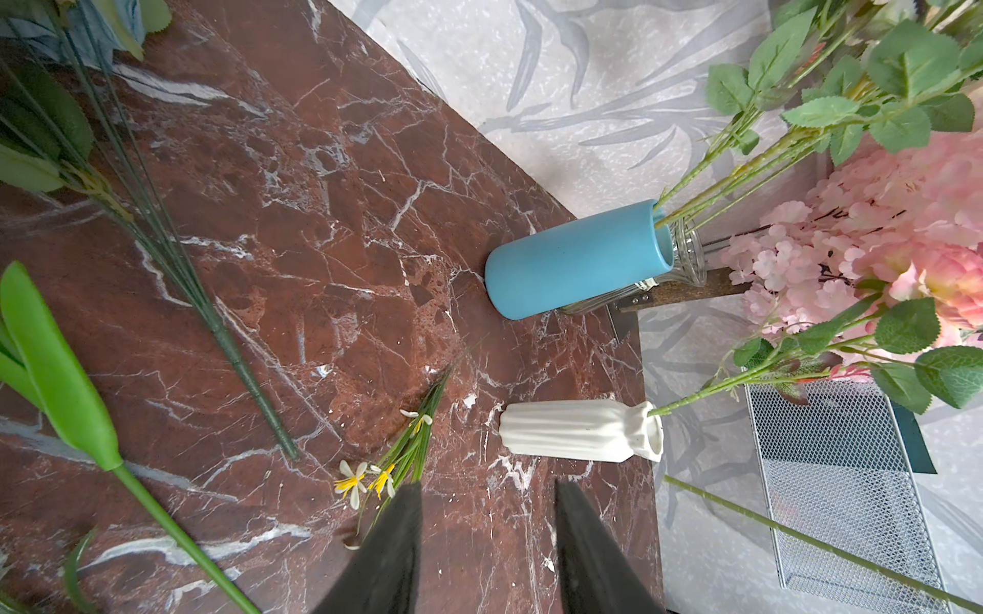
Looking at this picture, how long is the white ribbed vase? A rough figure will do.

About 182mm

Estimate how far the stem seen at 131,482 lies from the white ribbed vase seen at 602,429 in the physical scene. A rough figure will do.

About 352mm

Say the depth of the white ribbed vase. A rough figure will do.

About 344mm

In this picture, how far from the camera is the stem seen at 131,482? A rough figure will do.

About 197mm

